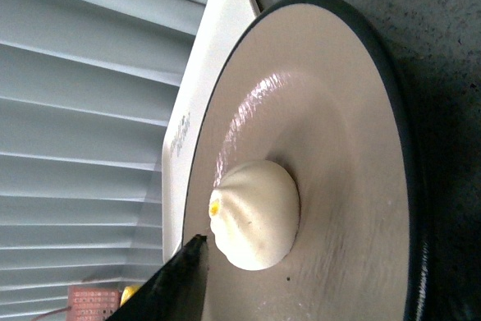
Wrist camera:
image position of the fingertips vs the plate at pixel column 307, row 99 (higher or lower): lower
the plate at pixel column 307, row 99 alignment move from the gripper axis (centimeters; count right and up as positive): [1.4, 1.9]
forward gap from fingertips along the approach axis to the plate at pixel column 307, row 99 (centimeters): 8.4
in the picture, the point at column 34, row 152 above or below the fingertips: above
